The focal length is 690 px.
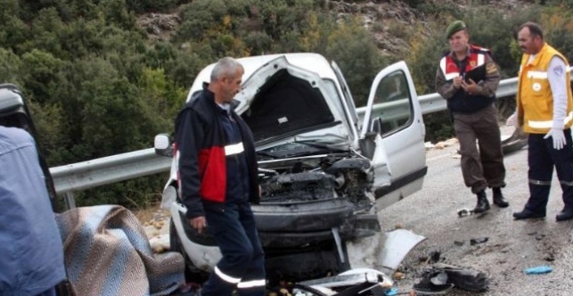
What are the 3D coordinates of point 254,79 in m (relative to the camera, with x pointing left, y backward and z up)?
(0.29, -6.25, 0.62)

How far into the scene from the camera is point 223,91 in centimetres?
443

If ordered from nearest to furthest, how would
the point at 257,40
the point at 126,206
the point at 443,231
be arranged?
the point at 443,231, the point at 126,206, the point at 257,40

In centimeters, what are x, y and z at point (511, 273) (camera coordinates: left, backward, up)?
(-164, -503, -91)

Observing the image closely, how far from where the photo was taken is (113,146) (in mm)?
25995

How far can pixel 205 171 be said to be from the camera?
4408 mm

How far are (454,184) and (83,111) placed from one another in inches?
823

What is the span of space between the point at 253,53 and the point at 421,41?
1042 centimetres

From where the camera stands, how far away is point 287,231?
16.6 ft

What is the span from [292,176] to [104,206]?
1.49m

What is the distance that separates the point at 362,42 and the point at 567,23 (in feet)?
25.5

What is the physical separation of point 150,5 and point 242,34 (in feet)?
23.7

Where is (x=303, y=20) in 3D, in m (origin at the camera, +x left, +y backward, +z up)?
(-0.98, -39.99, 7.43)

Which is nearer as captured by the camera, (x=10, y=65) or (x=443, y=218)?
(x=443, y=218)

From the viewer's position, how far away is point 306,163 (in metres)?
6.01

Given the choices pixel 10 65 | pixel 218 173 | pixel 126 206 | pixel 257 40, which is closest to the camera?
pixel 218 173

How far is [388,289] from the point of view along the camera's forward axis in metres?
5.04

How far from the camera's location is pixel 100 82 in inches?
1083

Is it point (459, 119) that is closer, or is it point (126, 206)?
point (459, 119)

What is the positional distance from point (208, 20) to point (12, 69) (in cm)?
1426

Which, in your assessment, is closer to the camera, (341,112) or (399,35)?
(341,112)

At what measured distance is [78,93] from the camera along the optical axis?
1100 inches

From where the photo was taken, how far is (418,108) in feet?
23.2
